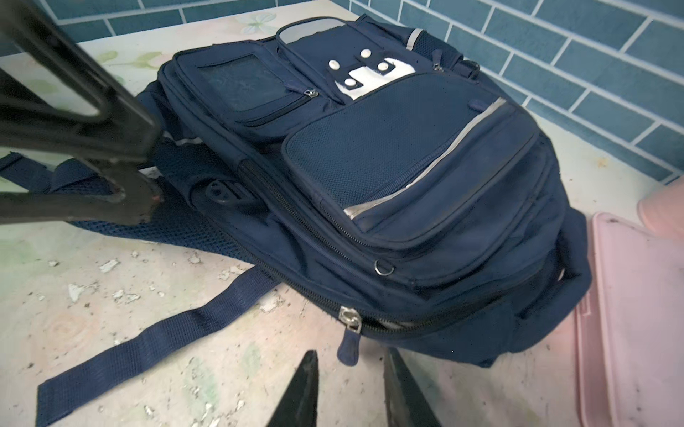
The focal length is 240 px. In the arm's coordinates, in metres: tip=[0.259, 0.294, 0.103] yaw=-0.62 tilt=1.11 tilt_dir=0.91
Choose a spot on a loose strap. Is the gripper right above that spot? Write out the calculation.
Loose strap: at (148, 343)
Spot straight below the gripper: (335, 384)
Offset right in the picture ≈ -0.131 m
Offset up in the picture ≈ 0.022 m
Picture right, in the arm's axes = (cos(yaw), sin(yaw)) = (cos(-0.62), sin(-0.62)) = (0.814, -0.581)
Picture up, in the arm's axes = (-sin(yaw), cos(yaw)) = (0.581, 0.814)
Move = offset right × picture right + offset up × picture up = -0.131 × (0.814, -0.581) + 0.022 × (0.581, 0.814) = (-0.094, 0.094) m
Target = tip + move = (0.259, 0.294) + (-0.094, 0.094) = (0.165, 0.388) m
Length of the move = √((-0.094)² + 0.094²) = 0.133 m
Lined up (within 0.02 m)? 0.133 ≥ 0.02, so no
